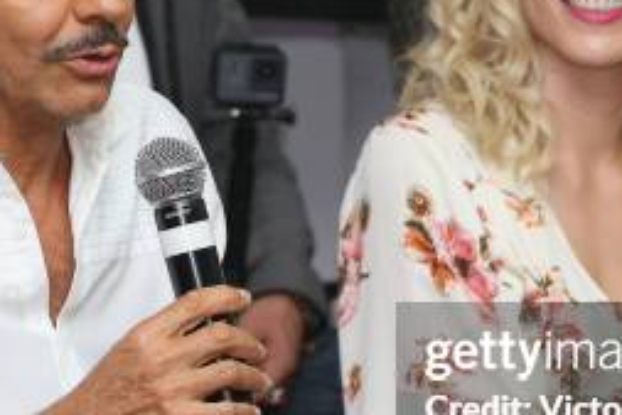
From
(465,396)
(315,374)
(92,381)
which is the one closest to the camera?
(92,381)

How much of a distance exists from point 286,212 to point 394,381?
1421 millimetres

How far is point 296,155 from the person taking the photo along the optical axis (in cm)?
810

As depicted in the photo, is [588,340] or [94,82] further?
[588,340]

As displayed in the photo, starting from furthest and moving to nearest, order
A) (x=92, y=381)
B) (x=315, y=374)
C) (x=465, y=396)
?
(x=315, y=374), (x=465, y=396), (x=92, y=381)

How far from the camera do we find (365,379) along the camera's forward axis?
17.4 feet

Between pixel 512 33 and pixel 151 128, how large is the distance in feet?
3.05

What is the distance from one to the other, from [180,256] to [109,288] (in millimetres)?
641

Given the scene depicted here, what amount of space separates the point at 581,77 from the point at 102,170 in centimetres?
118

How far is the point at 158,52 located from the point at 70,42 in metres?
2.00

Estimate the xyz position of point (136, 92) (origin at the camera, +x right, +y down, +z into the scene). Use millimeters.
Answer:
(-171, -113, 5038)

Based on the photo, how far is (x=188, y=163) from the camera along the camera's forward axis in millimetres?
4260

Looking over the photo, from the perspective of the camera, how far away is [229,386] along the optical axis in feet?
13.6

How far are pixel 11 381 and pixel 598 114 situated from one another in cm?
146

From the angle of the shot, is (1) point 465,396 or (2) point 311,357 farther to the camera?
(2) point 311,357

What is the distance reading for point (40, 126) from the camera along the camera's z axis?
471cm

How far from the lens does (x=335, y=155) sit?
810 cm

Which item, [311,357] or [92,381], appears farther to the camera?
[311,357]

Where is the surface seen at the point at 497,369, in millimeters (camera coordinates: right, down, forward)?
(193, 168, 5312)

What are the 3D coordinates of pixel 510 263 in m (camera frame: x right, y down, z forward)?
(0.21, 0.06, 5.43)

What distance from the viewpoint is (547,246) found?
552 cm

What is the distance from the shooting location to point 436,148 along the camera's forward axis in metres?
5.53

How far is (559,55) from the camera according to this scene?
5.85 m
